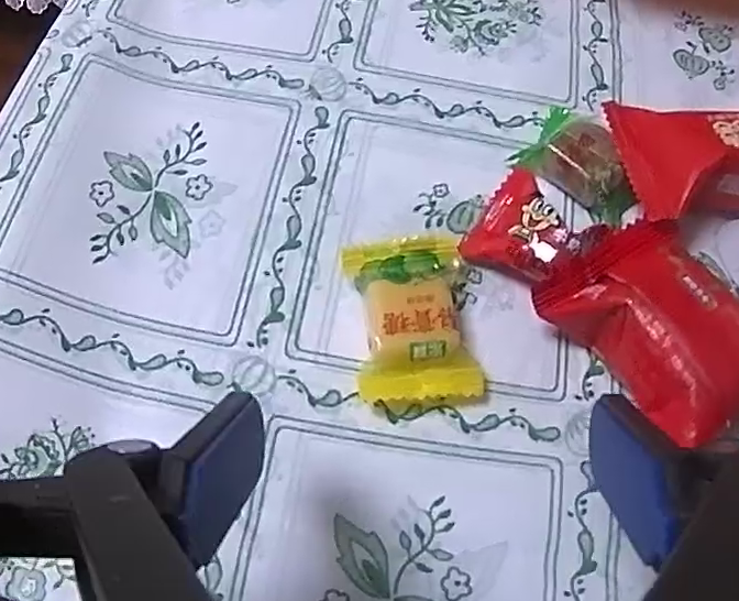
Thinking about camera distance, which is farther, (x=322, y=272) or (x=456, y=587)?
(x=322, y=272)

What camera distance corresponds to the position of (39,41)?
4.025ft

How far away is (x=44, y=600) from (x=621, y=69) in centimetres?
24.3

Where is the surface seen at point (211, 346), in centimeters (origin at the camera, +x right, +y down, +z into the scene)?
(-4.2, 1.2, 21.6)

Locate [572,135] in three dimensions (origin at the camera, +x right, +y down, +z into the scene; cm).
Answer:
(6.1, -4.9, 23.8)

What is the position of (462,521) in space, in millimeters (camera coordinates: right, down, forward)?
(22, 55, 197)

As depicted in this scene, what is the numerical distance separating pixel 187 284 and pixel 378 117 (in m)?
0.08

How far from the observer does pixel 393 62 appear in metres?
0.26

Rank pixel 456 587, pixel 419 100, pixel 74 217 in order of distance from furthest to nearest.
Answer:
pixel 419 100
pixel 74 217
pixel 456 587

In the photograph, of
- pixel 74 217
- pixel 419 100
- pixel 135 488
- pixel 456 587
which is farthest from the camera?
pixel 419 100

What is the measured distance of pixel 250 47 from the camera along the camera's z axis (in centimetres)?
26.3

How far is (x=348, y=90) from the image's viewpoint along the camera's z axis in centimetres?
25.8

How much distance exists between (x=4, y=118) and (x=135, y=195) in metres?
0.05

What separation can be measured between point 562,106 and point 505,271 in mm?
67

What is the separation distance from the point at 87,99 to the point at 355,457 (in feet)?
0.46

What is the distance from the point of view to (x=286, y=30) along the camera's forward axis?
0.27m

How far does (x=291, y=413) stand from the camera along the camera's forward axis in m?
0.21

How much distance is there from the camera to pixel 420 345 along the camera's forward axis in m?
0.21

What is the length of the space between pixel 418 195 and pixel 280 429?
8.2cm

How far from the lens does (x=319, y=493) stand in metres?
0.20

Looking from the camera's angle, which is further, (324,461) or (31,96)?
(31,96)

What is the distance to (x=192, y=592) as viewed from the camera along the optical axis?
7.3 centimetres

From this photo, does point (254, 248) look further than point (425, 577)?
Yes
